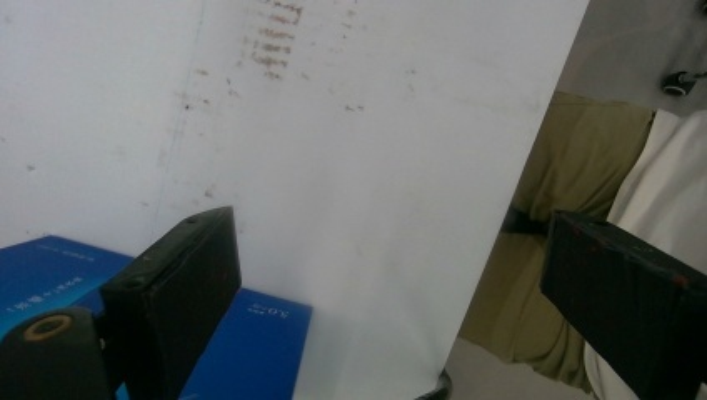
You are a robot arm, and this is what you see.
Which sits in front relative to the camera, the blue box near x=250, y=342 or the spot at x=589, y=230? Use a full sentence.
Of the blue box near x=250, y=342 and the spot at x=589, y=230, the one in front from the camera's view is the spot at x=589, y=230.
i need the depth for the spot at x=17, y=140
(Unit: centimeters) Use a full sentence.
The distance between the lens and the spot at x=17, y=140 is 31.1 centimeters.
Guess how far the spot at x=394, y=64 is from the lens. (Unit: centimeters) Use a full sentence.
The spot at x=394, y=64 appears at a camera distance of 30.6 centimeters.
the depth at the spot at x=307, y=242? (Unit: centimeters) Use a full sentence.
The camera sees the spot at x=307, y=242 at a depth of 32.9 centimeters.
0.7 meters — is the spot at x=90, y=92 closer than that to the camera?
Yep.
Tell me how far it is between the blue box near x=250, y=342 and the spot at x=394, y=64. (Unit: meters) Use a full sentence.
The blue box near x=250, y=342 and the spot at x=394, y=64 sit about 0.248 meters from each other.
